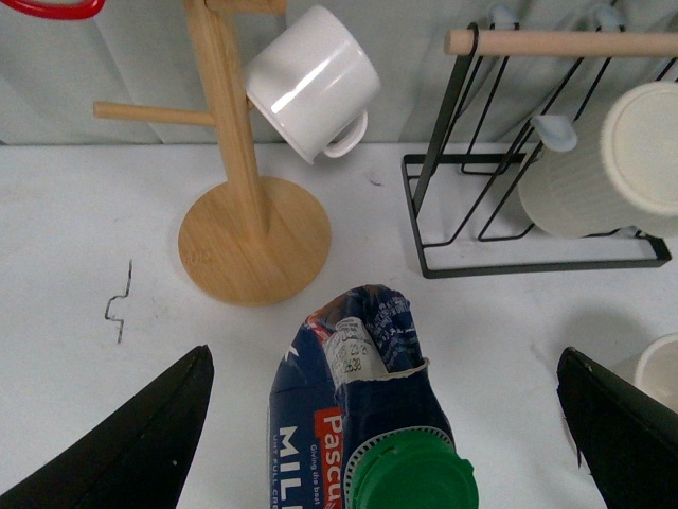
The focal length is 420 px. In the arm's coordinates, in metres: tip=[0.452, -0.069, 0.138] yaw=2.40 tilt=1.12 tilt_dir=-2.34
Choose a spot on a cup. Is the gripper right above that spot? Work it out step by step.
Cup: pixel (311, 82)
Going straight down, the gripper lands at: (369, 368)
Error right in the picture ≈ -0.022 m
Error up in the picture ≈ 0.181 m
Picture right, in the arm's axes = (cos(yaw), sin(yaw)) = (cos(2.40), sin(2.40)) = (-0.737, 0.675)
Picture up, in the arm's axes = (-sin(yaw), cos(yaw)) = (-0.675, -0.737)
Move = error right * picture right + error up * picture up = -0.022 * (-0.737, 0.675) + 0.181 * (-0.675, -0.737) = (-0.106, -0.148) m
Target = tip + move = (0.452, -0.069) + (-0.106, -0.148) = (0.346, -0.217) m
Length of the move = sqrt((-0.106)^2 + (-0.148)^2) = 0.182 m
Lined up (within 0.02 m)? 0.182 >= 0.02, so no
